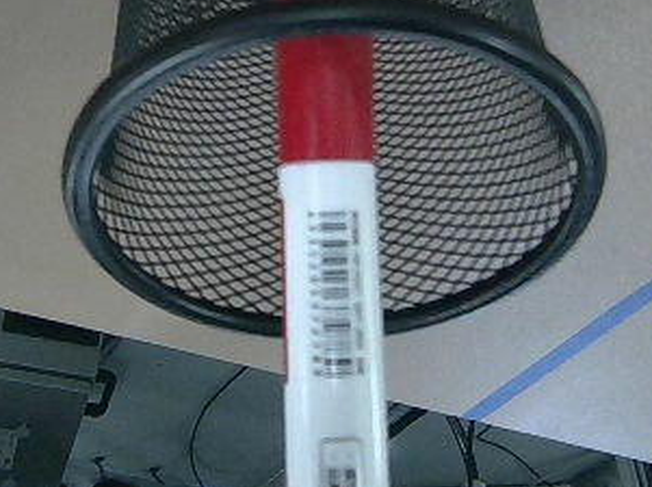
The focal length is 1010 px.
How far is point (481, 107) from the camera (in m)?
0.216
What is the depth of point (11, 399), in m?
1.540
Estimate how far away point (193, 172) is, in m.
0.226
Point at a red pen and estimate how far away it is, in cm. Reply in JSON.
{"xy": [326, 252], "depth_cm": 14.3}
